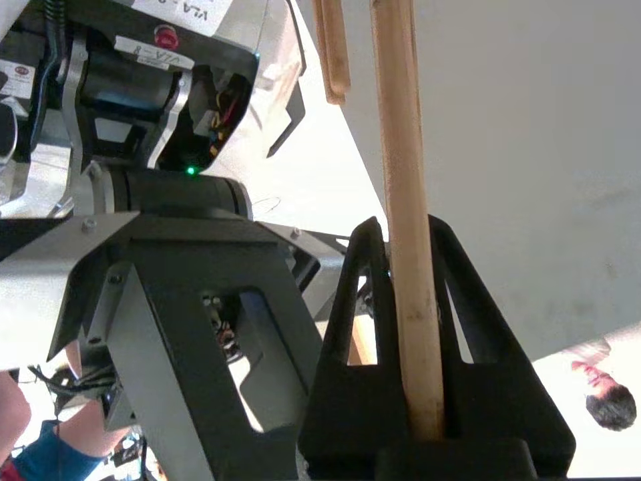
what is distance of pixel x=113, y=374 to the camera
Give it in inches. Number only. 19.8
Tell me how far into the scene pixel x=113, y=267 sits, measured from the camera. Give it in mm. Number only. 392
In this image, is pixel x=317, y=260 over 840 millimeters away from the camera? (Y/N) N
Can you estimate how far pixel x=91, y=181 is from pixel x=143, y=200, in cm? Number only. 5.6
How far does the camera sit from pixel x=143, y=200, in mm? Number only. 484
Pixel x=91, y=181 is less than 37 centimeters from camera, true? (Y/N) N
